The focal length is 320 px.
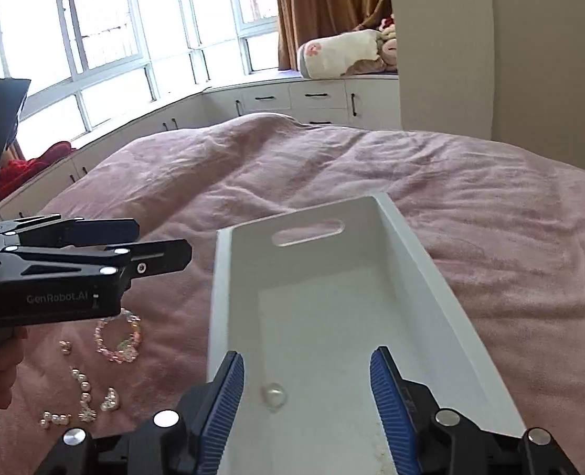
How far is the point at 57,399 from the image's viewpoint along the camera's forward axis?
27.8 cm

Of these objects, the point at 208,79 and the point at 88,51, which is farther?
the point at 208,79

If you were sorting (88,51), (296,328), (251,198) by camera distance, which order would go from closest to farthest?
(296,328)
(251,198)
(88,51)

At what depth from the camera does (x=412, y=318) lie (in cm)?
27.3

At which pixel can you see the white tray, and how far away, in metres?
(476, 344), 0.173 metres

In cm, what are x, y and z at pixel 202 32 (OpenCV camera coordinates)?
(-83.8, -191.5, 246.7)

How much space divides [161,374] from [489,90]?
1.292 metres

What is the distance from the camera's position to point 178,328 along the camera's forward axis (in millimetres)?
352

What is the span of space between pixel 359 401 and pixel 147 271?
0.212 metres

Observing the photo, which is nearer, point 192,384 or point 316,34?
point 192,384

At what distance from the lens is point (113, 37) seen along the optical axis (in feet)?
6.304

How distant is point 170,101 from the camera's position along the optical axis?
1.934 m

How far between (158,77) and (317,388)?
287.6 cm

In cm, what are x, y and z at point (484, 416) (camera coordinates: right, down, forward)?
(11.5, 10.5, 14.6)

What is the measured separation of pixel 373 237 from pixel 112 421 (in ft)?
1.168

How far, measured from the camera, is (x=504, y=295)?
29.9cm

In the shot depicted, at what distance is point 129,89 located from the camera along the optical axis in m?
2.205

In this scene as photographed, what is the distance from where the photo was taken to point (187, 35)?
8.158ft
